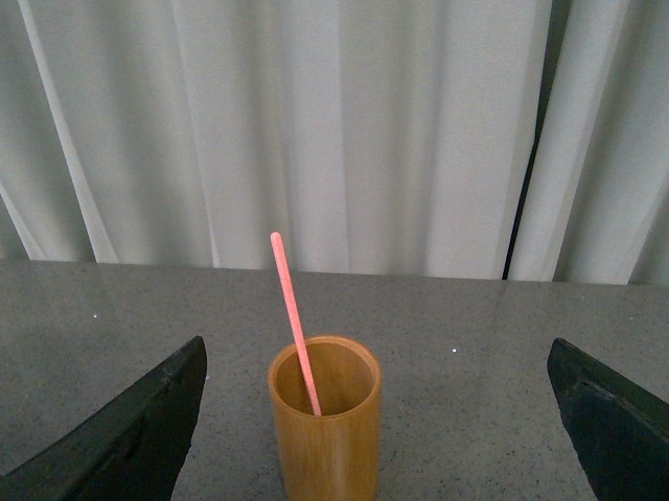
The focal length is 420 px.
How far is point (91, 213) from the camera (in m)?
0.62
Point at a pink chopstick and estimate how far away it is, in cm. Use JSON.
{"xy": [277, 242], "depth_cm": 30.5}
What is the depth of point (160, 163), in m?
0.62
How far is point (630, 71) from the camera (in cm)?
49.4
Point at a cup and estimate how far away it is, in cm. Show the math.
Location: (328, 451)
Opposite edges: (275, 418), (379, 418)
Span in the image = 379 - 275 = 104 px
Real span ~ 7.0 cm
Depth = focal length * real span / span in the image = 420 * 7.0 / 104 = 28.3 cm
